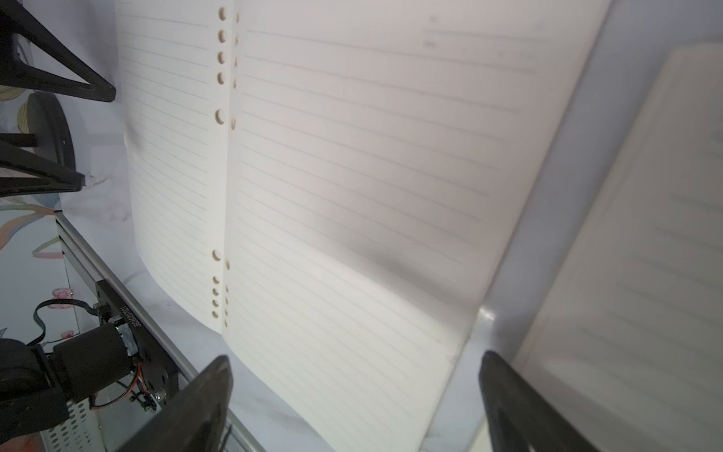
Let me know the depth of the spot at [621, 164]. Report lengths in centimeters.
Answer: The depth is 7.6 centimeters.
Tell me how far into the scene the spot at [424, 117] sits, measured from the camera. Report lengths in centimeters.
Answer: I'd estimate 9.8 centimeters.
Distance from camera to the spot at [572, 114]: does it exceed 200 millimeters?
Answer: Nope.
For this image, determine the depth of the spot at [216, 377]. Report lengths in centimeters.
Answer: It's 8.7 centimeters away.
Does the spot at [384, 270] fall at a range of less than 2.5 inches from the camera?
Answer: Nope.
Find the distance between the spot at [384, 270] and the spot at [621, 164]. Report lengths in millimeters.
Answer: Close to 82 millimeters.
